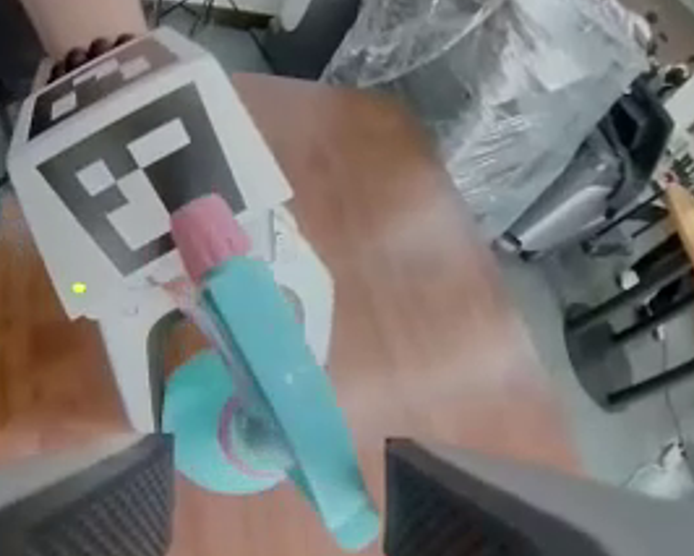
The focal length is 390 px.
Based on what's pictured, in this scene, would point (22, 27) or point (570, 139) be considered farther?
point (570, 139)

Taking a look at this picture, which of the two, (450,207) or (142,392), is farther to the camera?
(450,207)

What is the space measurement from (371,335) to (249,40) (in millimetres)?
1893

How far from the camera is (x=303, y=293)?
203 millimetres

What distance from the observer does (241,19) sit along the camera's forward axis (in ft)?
5.467

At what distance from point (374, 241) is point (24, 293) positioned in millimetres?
362

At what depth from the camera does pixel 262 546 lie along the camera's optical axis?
0.269 m

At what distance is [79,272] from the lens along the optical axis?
0.372ft

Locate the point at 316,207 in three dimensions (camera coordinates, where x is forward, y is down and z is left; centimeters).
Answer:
(44.3, -8.0, 3.3)

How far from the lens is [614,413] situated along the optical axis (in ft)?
5.538

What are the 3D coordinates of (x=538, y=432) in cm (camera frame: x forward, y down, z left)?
(44.0, 17.9, -22.6)

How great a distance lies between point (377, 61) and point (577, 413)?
158.7 centimetres

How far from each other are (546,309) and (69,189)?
1949 millimetres

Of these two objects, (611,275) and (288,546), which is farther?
(611,275)

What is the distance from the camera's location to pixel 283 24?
5.243 ft

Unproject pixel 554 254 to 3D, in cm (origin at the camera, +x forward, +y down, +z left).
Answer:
(197.6, -10.7, -107.3)

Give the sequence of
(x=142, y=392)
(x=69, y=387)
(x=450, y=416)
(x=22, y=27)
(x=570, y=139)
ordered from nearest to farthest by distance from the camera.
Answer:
(x=142, y=392) → (x=69, y=387) → (x=450, y=416) → (x=22, y=27) → (x=570, y=139)

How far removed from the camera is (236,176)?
12.3 centimetres

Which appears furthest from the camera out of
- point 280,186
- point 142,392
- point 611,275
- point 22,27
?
point 611,275

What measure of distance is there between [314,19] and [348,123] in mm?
1231

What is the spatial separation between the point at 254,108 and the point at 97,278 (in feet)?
1.406

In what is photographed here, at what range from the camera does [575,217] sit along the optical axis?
1.534m

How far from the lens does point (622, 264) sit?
2.305 m
